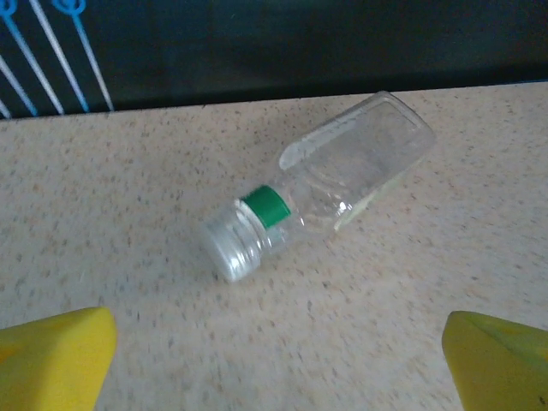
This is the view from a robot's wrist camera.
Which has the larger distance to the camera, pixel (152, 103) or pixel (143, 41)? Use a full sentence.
Of pixel (152, 103) and pixel (143, 41), the camera is farther from pixel (152, 103).

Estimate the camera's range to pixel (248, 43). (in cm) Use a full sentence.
Looking through the camera, pixel (248, 43) is about 24.9 centimeters away.

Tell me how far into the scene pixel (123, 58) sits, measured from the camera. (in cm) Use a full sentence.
Relative to the camera, pixel (123, 58) sits at a depth of 23.5 centimeters.

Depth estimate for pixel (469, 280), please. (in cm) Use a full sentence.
Measured from the camera, pixel (469, 280) is 23.5 centimeters away.

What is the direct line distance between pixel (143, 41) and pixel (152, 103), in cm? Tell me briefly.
Straight-line distance, pixel (143, 41) to pixel (152, 103): 5.5 centimeters.

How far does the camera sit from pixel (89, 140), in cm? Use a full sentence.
Looking through the camera, pixel (89, 140) is about 25.0 centimeters away.

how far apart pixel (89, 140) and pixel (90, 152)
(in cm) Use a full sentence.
The 3D distance between pixel (89, 140) and pixel (90, 152) comes to 1.1 centimeters.

